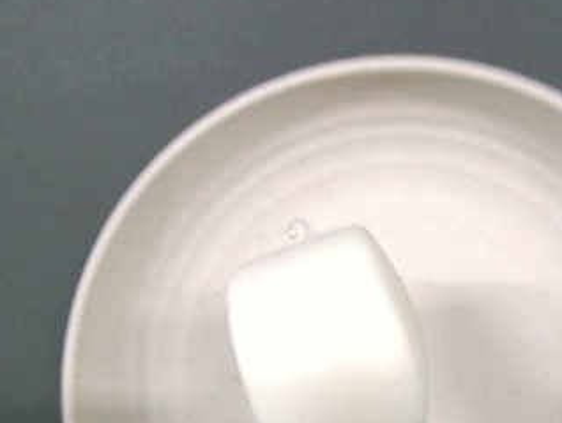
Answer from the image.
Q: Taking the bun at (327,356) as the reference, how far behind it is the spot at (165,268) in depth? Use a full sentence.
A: The range offset of the spot at (165,268) beyond the bun at (327,356) is 3.8 in.
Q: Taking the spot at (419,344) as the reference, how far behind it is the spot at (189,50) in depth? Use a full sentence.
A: The range offset of the spot at (189,50) beyond the spot at (419,344) is 3.8 in.
